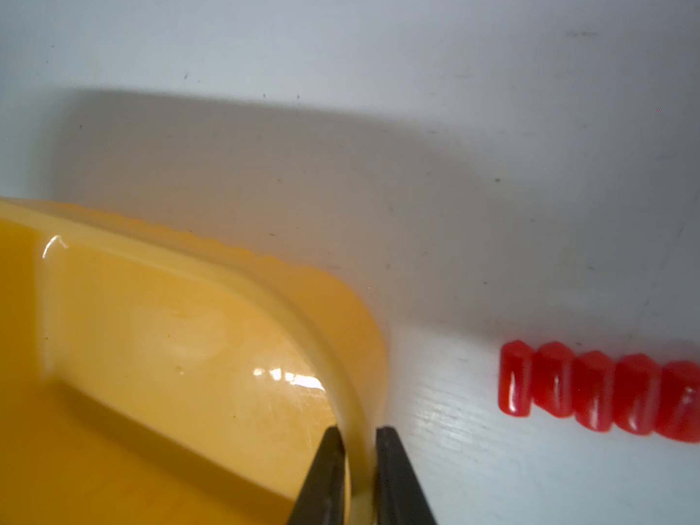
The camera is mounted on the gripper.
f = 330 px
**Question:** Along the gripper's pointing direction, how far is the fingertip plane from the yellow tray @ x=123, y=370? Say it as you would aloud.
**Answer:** seventy-seven millimetres

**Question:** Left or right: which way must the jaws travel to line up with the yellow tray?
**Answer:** left

